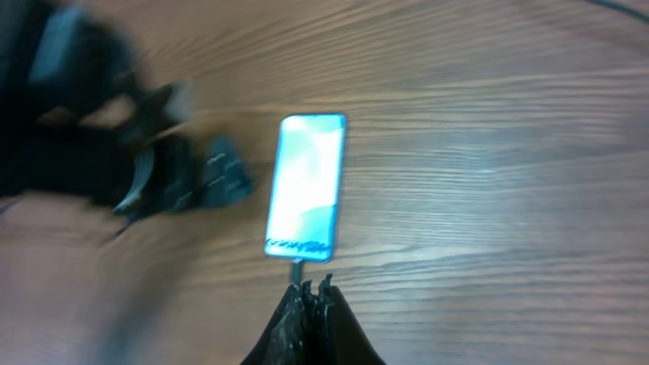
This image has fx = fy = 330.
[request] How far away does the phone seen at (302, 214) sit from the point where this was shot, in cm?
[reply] 35.0 centimetres.
